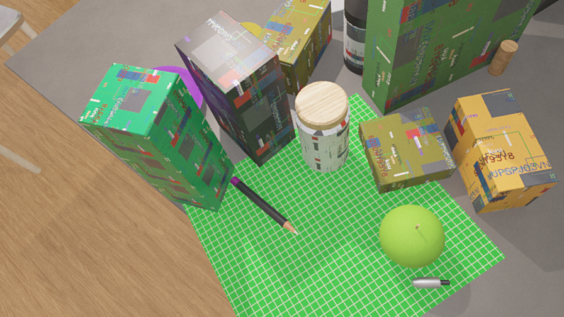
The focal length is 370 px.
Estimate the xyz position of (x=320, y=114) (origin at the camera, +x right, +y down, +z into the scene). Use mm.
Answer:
(39, -45, 382)

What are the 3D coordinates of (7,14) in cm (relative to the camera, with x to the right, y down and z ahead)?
(-91.0, -47.7, 123.7)

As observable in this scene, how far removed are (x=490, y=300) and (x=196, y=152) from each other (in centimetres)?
34.5

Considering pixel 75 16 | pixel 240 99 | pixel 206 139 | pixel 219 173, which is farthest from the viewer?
pixel 75 16

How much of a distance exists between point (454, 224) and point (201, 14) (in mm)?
519

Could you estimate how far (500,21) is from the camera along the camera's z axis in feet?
1.445

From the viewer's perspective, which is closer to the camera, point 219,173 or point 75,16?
point 219,173

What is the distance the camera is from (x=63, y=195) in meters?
1.435

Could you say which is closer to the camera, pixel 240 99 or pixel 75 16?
pixel 240 99

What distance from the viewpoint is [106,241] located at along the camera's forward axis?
1.323 meters

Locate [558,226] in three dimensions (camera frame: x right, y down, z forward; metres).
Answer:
(0.307, 0.075, 0.414)

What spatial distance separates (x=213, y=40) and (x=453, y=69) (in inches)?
12.27

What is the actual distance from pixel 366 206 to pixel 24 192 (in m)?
1.510

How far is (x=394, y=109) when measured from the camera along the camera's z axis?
0.507m

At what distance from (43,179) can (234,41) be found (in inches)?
56.45

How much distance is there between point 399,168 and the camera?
1.440ft

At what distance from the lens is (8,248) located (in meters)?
1.366

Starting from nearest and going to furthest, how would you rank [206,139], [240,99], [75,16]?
[240,99]
[206,139]
[75,16]

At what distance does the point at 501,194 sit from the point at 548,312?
12.9cm

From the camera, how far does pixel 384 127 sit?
46.6 centimetres

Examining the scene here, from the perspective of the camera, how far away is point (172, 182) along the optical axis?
1.339ft

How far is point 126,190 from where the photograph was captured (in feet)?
4.608

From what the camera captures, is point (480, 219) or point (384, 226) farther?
point (480, 219)
